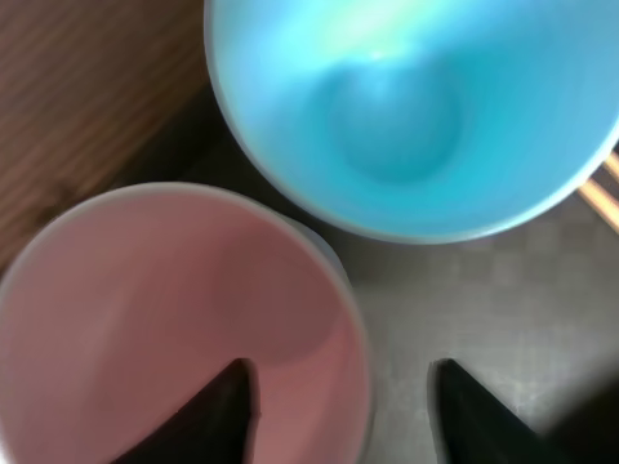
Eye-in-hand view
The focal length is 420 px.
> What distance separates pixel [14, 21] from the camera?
6.9in
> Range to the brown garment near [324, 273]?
Can't see any brown garment
